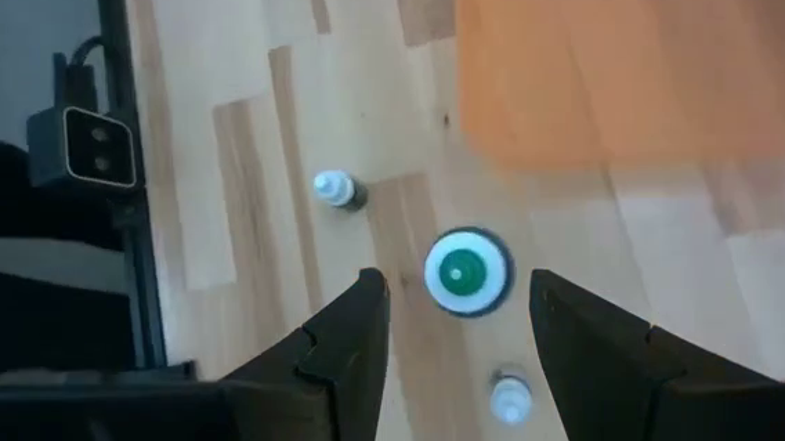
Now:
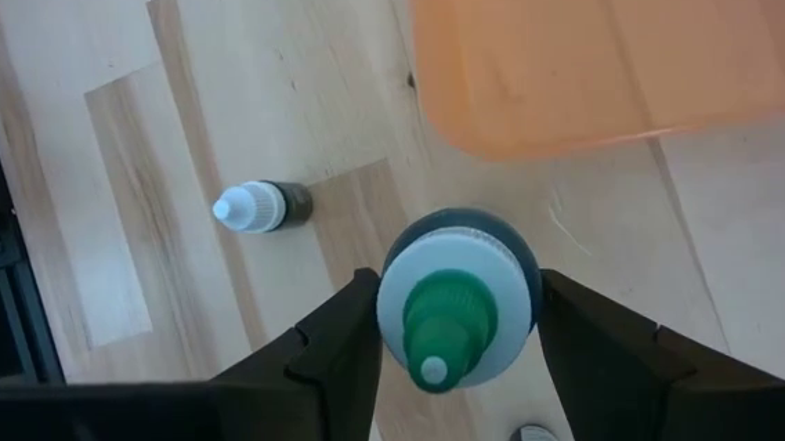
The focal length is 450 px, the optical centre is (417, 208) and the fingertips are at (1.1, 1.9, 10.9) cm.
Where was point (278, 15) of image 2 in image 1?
[359, 68]
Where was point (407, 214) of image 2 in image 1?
[434, 211]
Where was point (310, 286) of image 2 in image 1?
[359, 258]
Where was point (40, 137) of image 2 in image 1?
[175, 134]
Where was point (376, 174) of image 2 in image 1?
[416, 181]
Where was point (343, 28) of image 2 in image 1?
[402, 80]
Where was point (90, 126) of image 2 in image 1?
[213, 130]
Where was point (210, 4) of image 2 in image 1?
[314, 57]
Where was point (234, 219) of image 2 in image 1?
[326, 189]
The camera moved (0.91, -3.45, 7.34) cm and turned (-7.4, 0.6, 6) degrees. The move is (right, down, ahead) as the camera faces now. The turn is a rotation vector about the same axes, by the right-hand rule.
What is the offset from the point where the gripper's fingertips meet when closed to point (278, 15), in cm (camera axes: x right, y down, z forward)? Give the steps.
Same point in image 1: (359, 68)
Lens distortion: small
Corrected for the turn = (359, 68) rotated by (7.4, -0.6, -6) degrees = (333, 9)
Shift in x = 333 - 278 = 55 px
Pixels from centre = 333 - 417 = -84 px
Depth = (focal length * move right - pixels from centre * move ahead) / shift = (450 * 0.91 - (-84) * 7.34) / 55 = (409.5 - (-616.56)) / 55 = 1026.06 / 55 = 18.7 cm
Right of the camera = (x - centre x) * depth / focal length = (278 - 417) * 18.7 / 450 = -5.8 cm
Down from the camera = (y - centre y) * depth / focal length = (15 - 208) * 18.7 / 450 = -8.0 cm
From the fingertips = (right, down, depth) - fingertips = (-5.8, -8.0, 18.7) - (1.1, 1.9, 10.9) = (-6.9, -9.9, 7.8) cm
Is that point where the fingertips would close? no
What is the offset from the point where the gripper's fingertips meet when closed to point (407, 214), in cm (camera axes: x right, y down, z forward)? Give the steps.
Same point in image 1: (434, 211)
Lens distortion: small
Corrected for the turn = (434, 211) rotated by (7.4, -0.6, -6) degrees = (427, 151)
Shift in y = 151 - 214 = -63 px
Pixels from centre = 151 - 208 = -57 px
Depth = (focal length * move down - pixels from centre * move ahead) / shift = (450 * (-3.45) - (-57) * 7.34) / (-63) = (-1552.5 - (-418.38)) / (-63) = -1134.12 / (-63) = 18.0 cm
Right of the camera = (x - centre x) * depth / focal length = (407 - 417) * 18.0 / 450 = -0.4 cm
Down from the camera = (y - centre y) * depth / focal length = (214 - 208) * 18.0 / 450 = 0.2 cm
From the fingertips = (right, down, depth) - fingertips = (-0.4, 0.2, 18.0) - (1.1, 1.9, 10.9) = (-1.5, -1.7, 7.1) cm
Is that point where the fingertips would close? no
